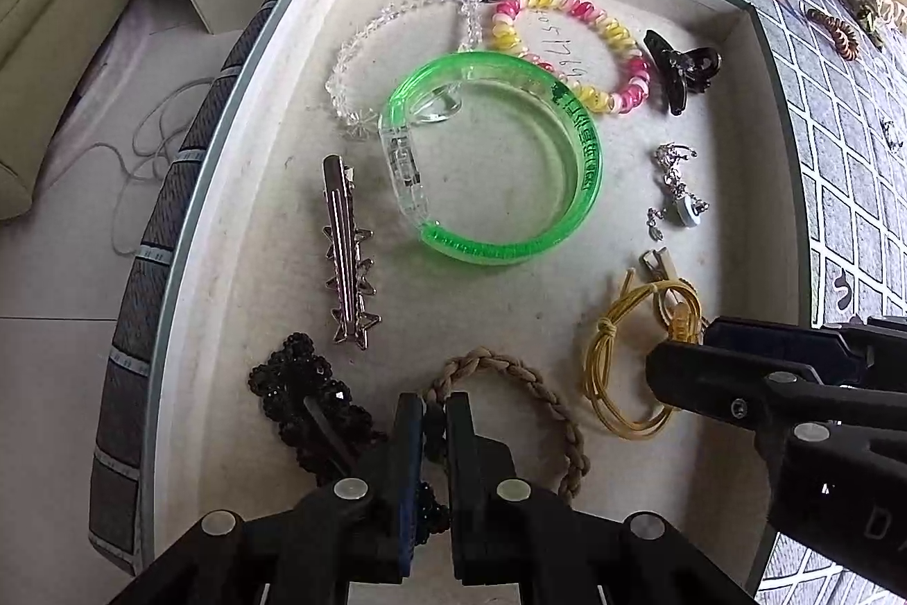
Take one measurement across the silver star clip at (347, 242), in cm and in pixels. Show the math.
Real span ≈ 6.2 cm
Endpoints: (339, 156), (358, 347)
Apparent span = √((358 − 339)² + (347 − 156)²) = 192 px
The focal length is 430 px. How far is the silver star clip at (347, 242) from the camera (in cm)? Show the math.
Depth = focal length × real span / apparent span = 430 × 6.2 / 192 = 13.9 cm
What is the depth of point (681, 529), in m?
0.130
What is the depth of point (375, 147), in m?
0.147
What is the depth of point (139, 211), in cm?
71.3
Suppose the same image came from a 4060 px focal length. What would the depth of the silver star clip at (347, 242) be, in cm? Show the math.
Depth = focal length × real span / apparent span = 4060 × 6.2 / 192 = 131.1 cm
